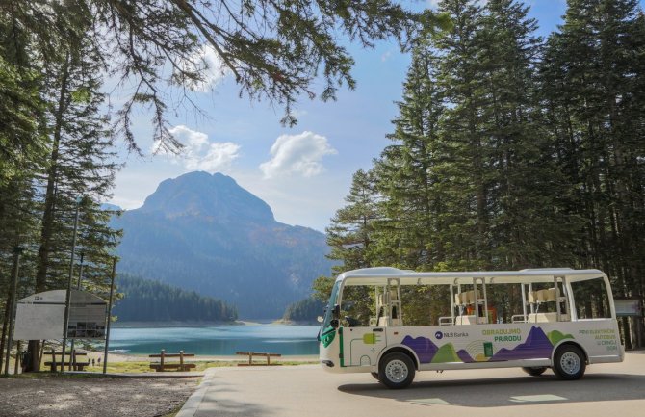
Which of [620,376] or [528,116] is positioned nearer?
[620,376]

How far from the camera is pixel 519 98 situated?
2492cm

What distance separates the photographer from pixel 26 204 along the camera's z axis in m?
21.0

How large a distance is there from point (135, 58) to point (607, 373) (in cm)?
1352

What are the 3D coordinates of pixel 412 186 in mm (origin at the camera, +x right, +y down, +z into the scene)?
(5594, -1376, 29203)

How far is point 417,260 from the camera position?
89.6ft

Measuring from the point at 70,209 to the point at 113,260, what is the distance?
3.16 metres

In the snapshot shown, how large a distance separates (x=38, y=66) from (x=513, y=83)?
22030 millimetres

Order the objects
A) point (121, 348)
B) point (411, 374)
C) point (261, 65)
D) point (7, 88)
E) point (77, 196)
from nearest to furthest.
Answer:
point (261, 65), point (7, 88), point (411, 374), point (77, 196), point (121, 348)

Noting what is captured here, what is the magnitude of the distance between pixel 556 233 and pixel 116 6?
71.9 feet

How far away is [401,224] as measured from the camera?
92.1ft

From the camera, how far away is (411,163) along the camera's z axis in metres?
28.8

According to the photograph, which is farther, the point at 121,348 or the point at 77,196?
the point at 121,348

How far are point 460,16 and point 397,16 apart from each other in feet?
73.8

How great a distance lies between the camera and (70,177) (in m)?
22.3

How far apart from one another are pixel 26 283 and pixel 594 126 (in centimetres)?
3297

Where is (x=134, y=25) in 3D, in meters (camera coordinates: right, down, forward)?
(-2.72, -2.65, 6.80)

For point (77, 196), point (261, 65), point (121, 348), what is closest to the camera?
point (261, 65)

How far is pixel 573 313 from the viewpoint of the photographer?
455 inches

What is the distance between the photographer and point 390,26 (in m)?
6.13

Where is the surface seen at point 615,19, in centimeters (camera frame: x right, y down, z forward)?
(1735, -1117, 2781)

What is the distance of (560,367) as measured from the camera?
11141 mm

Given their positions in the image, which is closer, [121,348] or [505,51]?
[505,51]
